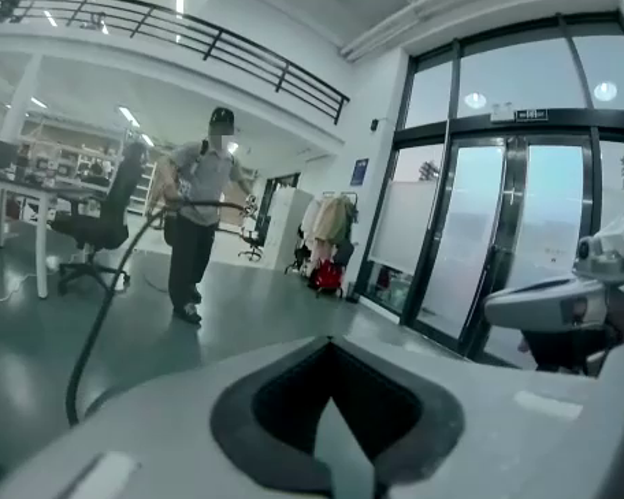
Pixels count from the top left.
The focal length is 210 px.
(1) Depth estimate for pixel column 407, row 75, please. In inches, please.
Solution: I'd say 95.6in.
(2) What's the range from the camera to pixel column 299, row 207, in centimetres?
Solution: Pixel column 299, row 207 sits about 370.0cm away.
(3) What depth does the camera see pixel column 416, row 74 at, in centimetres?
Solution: Pixel column 416, row 74 sits about 238.5cm away.
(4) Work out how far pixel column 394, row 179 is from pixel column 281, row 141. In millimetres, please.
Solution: About 2196mm, straight-line.
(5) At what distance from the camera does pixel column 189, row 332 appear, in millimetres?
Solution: Around 1264mm.
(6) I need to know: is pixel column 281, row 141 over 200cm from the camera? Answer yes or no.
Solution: Yes.
